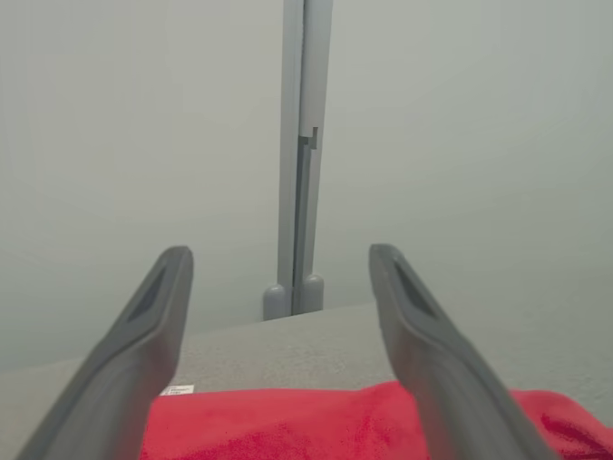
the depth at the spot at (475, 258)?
36.5 inches
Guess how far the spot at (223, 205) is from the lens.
25.7 inches
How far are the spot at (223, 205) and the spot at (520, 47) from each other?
22.3 inches
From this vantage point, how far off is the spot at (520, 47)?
29.6 inches
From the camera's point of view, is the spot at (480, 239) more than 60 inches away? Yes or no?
No
